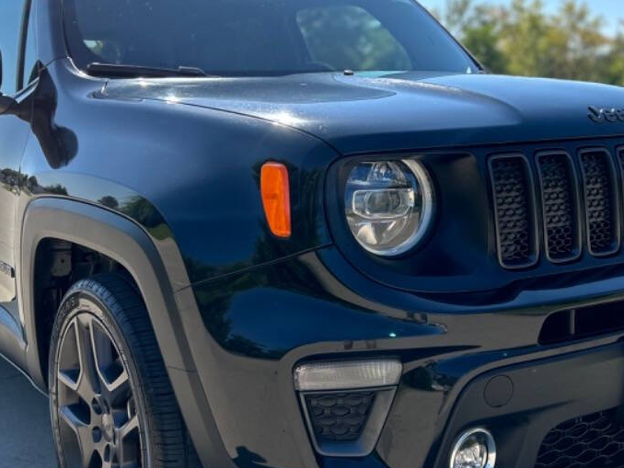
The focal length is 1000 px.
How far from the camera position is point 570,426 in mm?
2324

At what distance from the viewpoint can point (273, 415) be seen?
2149mm

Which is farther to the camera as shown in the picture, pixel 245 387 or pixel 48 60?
pixel 48 60

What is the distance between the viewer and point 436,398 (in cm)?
209

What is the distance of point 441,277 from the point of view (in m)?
2.17

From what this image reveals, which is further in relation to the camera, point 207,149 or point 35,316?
point 35,316

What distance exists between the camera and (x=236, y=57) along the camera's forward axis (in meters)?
3.31

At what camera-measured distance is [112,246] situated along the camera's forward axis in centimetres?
253

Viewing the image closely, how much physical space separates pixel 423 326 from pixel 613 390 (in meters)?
0.52

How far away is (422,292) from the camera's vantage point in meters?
2.12

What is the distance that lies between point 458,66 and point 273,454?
2.05 m

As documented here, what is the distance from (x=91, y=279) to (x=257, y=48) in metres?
1.12

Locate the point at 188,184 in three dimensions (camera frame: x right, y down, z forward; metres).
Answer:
(-0.28, -0.11, 2.32)

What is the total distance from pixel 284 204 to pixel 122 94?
835mm

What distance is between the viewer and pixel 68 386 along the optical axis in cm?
288

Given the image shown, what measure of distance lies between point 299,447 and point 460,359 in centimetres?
39

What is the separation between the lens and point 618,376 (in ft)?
7.45

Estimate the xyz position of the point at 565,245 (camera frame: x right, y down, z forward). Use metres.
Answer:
(0.59, 0.03, 2.34)

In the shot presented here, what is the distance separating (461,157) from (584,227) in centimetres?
36

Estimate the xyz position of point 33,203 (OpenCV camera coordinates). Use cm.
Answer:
(-81, -9, 297)
